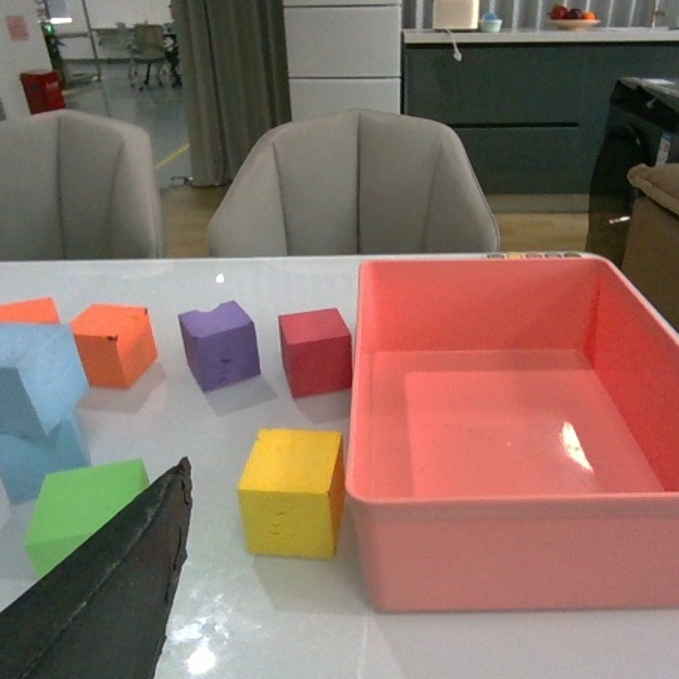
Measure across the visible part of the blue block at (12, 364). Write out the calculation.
Real size ≈ 8.6 cm
Endpoints: (0, 324), (36, 438)
Apparent size = √((36 - 0)² + (438 - 324)²) = 120 px
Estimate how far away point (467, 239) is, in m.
0.96
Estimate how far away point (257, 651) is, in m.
0.35
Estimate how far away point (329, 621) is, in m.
0.36
